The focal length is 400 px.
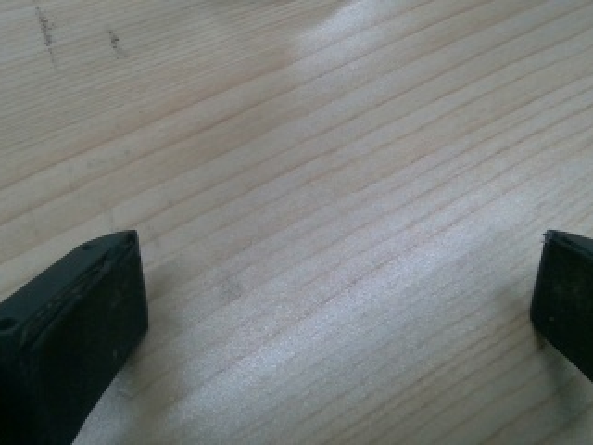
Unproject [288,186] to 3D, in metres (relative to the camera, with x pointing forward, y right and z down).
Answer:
(0.112, -0.002, -0.010)

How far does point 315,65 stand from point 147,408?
0.110m

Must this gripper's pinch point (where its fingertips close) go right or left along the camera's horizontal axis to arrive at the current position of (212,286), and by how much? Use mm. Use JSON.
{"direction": "left", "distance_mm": 30}

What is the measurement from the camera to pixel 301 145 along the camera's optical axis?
0.387 ft

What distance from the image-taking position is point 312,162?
0.115 metres

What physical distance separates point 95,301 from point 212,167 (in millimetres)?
56

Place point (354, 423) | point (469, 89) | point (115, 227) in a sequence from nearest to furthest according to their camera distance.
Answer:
point (354, 423) → point (115, 227) → point (469, 89)

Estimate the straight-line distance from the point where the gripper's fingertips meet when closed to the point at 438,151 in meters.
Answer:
0.043

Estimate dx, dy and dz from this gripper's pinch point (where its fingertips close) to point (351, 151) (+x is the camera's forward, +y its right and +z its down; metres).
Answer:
(0.003, 0.007, -0.028)

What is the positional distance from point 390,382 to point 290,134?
2.86 inches

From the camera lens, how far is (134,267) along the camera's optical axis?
3.12 inches

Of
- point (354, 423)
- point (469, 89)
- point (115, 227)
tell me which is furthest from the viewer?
point (469, 89)

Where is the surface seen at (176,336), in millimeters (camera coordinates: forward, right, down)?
(93, -28, 26)

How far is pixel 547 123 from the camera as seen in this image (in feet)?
0.398

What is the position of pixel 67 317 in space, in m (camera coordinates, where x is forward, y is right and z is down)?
(0.061, -0.035, 0.015)

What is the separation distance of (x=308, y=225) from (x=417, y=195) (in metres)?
0.031

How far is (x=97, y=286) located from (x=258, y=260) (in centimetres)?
4.1

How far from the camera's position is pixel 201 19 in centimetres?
14.3

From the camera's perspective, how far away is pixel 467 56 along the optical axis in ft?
0.441

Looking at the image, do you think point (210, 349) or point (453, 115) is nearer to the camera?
point (210, 349)

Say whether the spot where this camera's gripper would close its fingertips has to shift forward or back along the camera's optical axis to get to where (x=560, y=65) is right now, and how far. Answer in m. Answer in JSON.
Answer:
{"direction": "forward", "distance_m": 0.019}

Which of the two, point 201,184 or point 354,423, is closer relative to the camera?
point 354,423

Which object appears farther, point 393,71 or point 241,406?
point 393,71

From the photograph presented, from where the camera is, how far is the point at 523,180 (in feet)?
0.368

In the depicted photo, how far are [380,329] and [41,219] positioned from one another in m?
0.093

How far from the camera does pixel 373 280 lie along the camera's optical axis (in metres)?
0.099

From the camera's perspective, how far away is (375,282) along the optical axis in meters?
0.099
